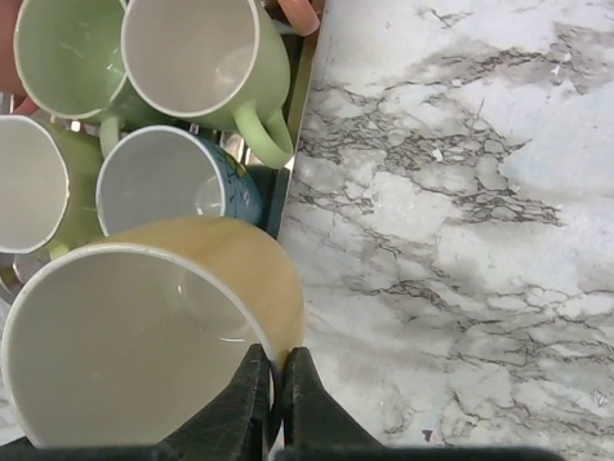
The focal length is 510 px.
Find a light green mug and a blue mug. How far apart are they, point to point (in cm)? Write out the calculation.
Light green mug: pixel (205, 56), depth ≈ 33.8 cm
Blue mug: pixel (163, 173), depth ≈ 32.6 cm
Difference across the image ≈ 8.6 cm
Depth difference = 33.8 - 32.6 = 1.2 cm
Straight-line distance = √(difference across the image² + depth difference²) = √(8.6² + 1.2²) = 8.7 cm
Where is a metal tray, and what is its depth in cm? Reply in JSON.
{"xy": [8, 270], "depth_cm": 44.1}
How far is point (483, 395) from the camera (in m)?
0.351
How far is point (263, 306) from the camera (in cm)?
13.6
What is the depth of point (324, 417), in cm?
9.2
